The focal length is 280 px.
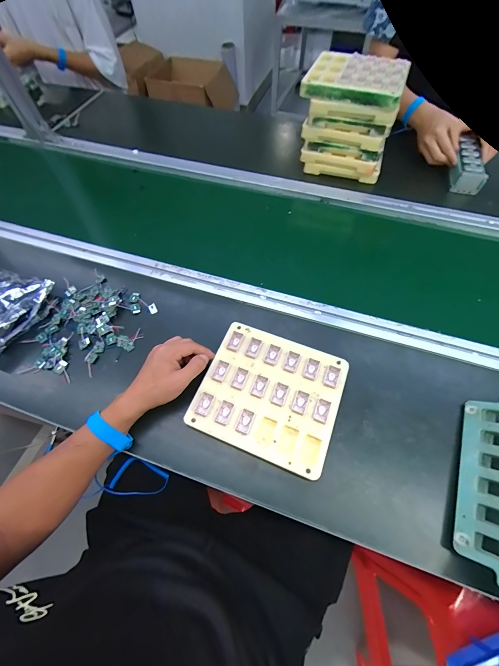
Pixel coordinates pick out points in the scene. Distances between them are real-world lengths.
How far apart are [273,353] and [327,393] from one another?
100 millimetres

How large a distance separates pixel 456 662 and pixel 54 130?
1.489 meters

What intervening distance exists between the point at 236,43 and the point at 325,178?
6.672ft

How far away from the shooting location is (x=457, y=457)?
1.249 ft

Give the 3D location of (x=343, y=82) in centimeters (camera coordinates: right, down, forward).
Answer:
(19.1, -51.0, 56.8)

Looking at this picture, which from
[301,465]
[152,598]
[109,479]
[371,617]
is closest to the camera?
[152,598]

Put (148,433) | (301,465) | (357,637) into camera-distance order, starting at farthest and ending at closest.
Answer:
(357,637) → (148,433) → (301,465)

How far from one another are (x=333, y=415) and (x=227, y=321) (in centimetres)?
24.0

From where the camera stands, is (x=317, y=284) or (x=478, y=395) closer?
(x=478, y=395)

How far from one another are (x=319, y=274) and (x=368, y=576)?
2.883 feet

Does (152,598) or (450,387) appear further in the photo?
(450,387)

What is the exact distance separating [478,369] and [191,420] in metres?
0.465

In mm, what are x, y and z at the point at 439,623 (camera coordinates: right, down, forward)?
(359, 549, 526)

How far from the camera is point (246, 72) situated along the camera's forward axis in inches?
78.60

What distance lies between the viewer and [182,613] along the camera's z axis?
28.7 centimetres

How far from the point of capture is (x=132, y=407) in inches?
14.95

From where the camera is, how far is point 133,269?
56.5 cm

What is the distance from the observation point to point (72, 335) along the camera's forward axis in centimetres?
48.7

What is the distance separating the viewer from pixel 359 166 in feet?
2.145

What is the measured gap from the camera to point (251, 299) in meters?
0.522

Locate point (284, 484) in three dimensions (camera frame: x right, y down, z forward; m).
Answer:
(0.048, 0.206, 0.379)

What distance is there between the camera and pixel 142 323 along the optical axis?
0.499 m
